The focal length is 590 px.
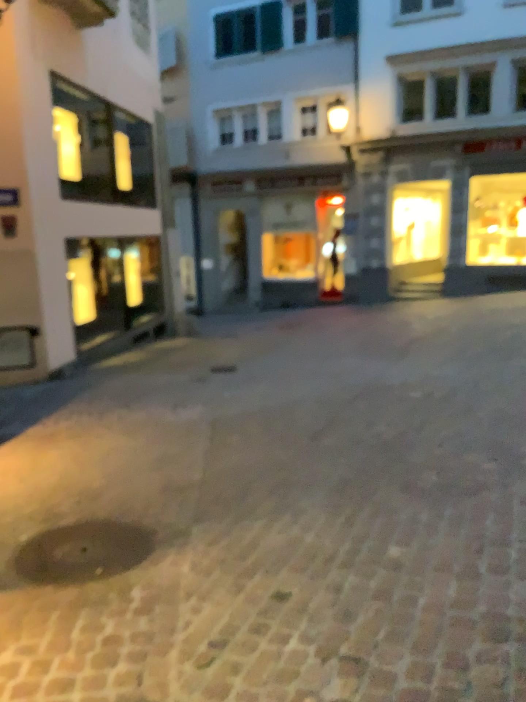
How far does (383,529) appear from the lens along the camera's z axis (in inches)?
115

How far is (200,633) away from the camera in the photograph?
2.24 meters

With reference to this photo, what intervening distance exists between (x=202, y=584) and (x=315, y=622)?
1.98 feet

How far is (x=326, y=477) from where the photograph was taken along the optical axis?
373cm

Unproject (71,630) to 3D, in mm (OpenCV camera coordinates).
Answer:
(-744, 1120, 2312)

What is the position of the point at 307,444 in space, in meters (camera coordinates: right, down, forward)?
(0.34, 0.76, 4.45)

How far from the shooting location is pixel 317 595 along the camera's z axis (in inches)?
94.3

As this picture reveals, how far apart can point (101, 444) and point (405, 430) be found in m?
2.42

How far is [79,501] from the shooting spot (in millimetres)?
3654

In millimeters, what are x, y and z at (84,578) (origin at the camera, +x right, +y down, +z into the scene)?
(-815, 1083, 2730)

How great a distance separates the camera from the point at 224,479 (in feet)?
12.8

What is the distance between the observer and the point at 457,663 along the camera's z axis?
190 cm

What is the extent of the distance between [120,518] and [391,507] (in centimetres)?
152

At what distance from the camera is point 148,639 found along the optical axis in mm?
2236

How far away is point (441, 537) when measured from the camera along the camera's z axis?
2.75 metres

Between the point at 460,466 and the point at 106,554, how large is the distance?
2104 mm
